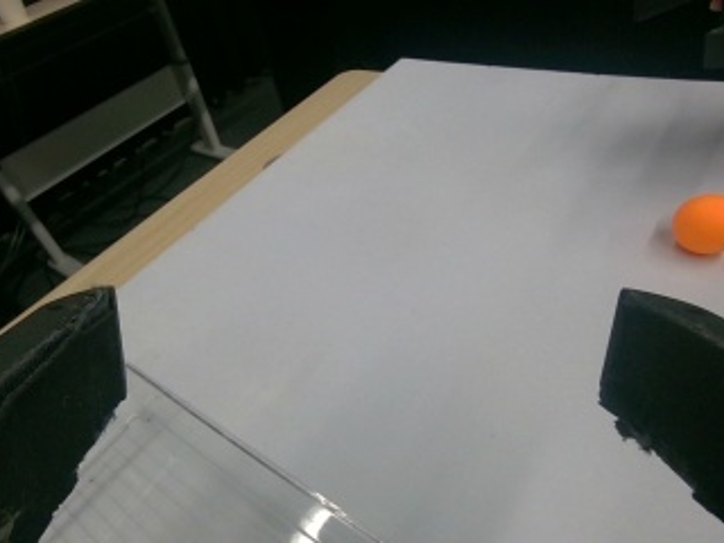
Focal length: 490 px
- Looking at this photo, what's the depth of the surface at column 111, row 209 in feet? No need to be exact.
- ~6 ft.
- Which is closer to where the photo was taken from, the surface at column 369, row 109 or the surface at column 12, row 170?
- The surface at column 369, row 109.
- Farther one, the surface at column 288, row 460 or the surface at column 600, row 32?
- The surface at column 600, row 32.
- Is the surface at column 141, row 134 nearer to the camera than the surface at column 102, row 28, or the other way round?
- The surface at column 102, row 28.
- Q: distance between the surface at column 111, row 209 and the surface at column 288, row 460 in feet? No need to be exact.
- ~6 ft.
- How much distance lies between the surface at column 102, row 28 and the surface at column 369, row 109, point to point in feet? No need to be exact.
- ~5 ft.
